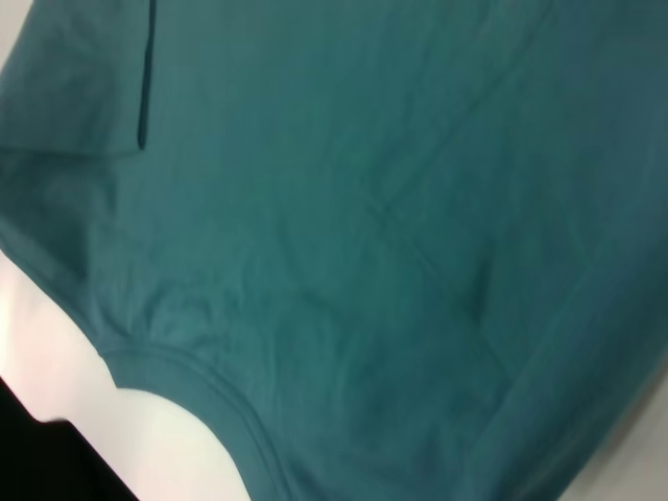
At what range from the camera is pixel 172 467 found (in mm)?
344

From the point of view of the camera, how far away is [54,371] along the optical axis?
443mm

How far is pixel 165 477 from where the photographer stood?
34.7 centimetres

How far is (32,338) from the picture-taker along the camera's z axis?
18.81 inches

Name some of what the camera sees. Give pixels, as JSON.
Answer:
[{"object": "shirt", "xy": [364, 209]}]
